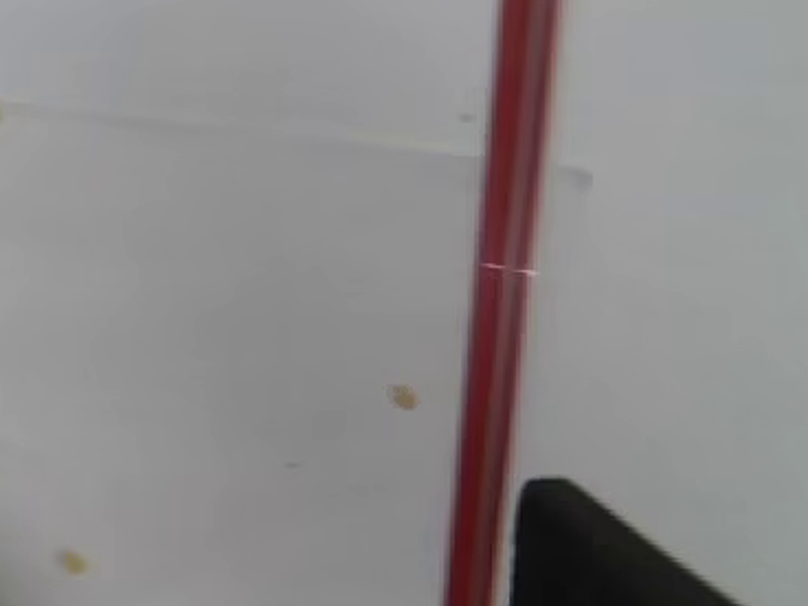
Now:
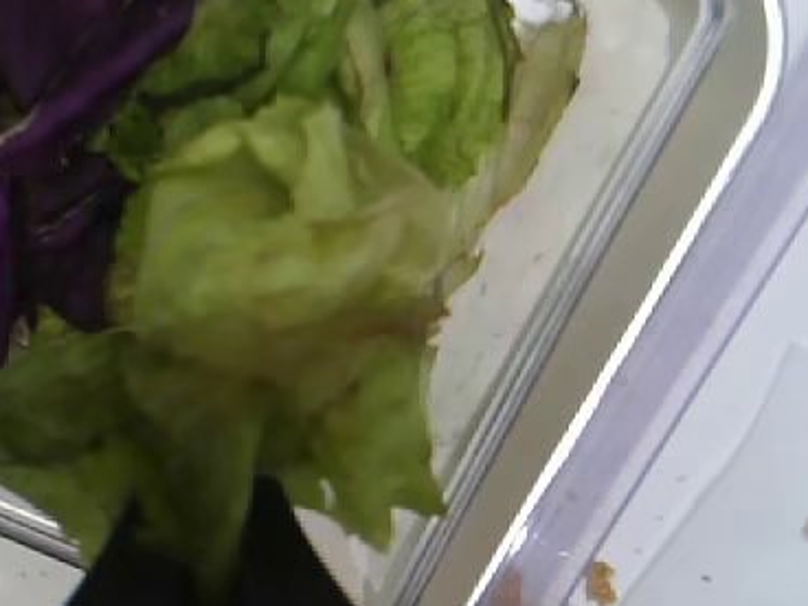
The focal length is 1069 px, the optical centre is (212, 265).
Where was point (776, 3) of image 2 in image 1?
out of view
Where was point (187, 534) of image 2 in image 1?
on the gripper
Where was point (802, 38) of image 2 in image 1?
out of view
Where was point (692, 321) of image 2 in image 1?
out of view
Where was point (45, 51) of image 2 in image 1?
out of view
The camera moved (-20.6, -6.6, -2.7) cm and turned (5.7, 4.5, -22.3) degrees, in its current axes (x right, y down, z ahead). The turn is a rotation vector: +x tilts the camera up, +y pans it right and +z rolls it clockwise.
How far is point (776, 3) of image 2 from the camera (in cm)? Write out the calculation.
Same point in image 1: out of view, so can't triangulate
Depth ~ 20.7 cm
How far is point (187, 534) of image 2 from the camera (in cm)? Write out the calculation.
Same point in image 1: it moves with the camera, so can't triangulate
Depth ~ 9.9 cm
